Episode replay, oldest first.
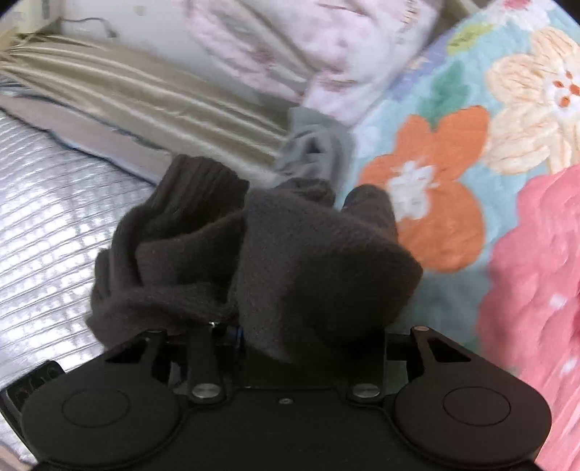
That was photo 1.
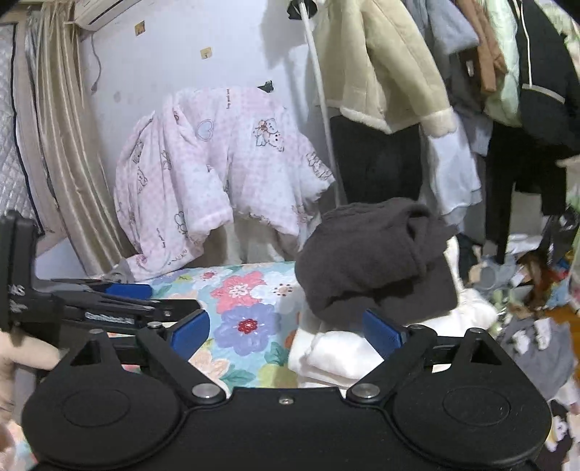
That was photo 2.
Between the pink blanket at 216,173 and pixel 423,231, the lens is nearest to pixel 423,231.
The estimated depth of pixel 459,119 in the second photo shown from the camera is 0.698 m.
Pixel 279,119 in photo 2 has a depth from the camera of 0.828 m.
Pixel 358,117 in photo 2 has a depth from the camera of 0.645 m.
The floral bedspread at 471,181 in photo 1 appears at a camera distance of 0.145 m.
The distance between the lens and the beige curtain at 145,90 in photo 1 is 0.805 m.
